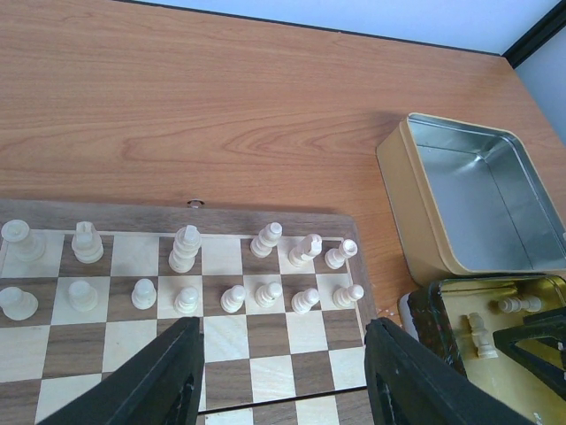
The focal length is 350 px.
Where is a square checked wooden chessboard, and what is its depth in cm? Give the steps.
Pixel: (274, 353)
Edge pixels: (36, 311), (374, 311)
Size in the image = 374 - 36 = 338 px
Real size ≈ 24.1 cm
Distance = focal length · real size / size in the image = 350 · 24.1 / 338 = 25.0 cm
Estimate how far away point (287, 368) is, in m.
0.24
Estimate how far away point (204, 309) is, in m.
0.24
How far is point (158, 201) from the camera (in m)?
0.29
